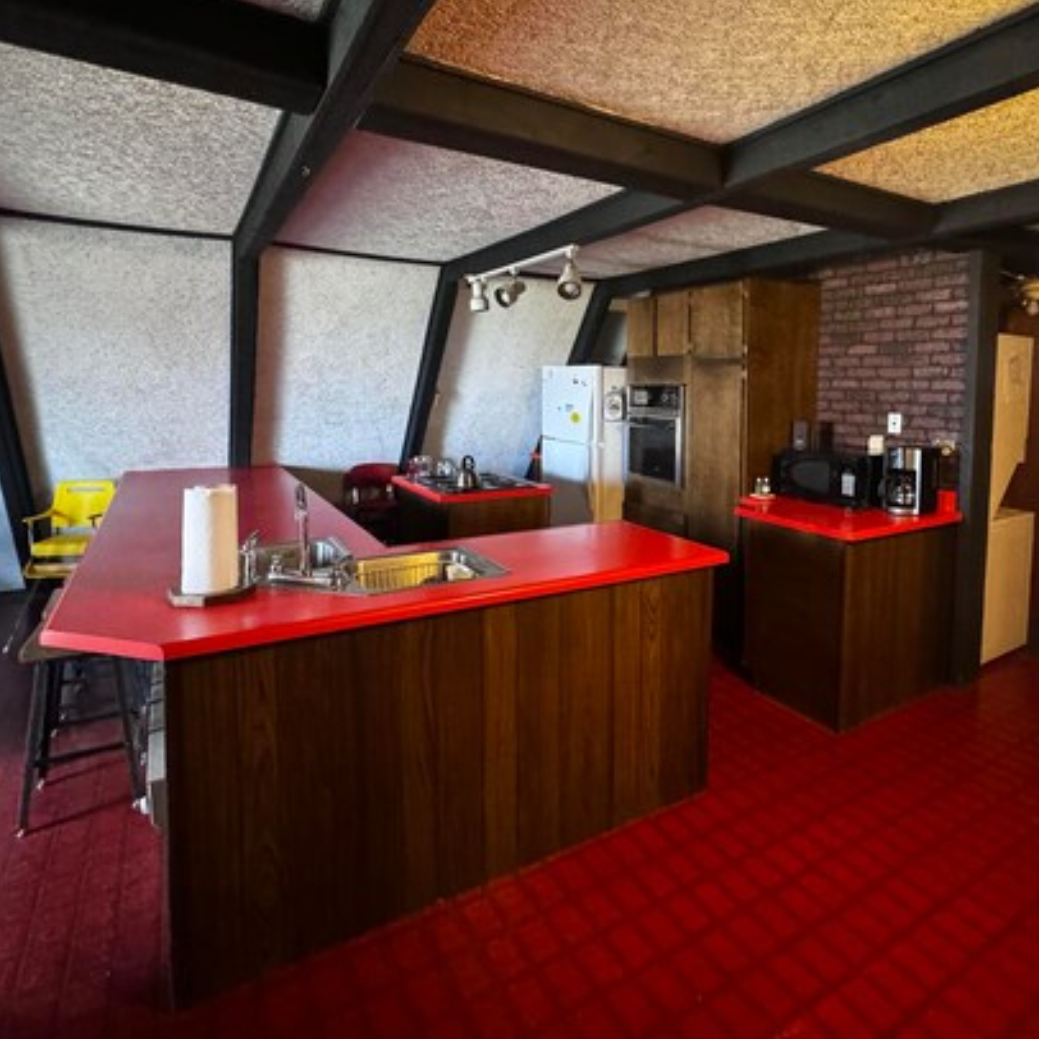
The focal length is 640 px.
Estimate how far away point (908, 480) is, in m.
3.29
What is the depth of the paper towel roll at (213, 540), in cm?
180.3
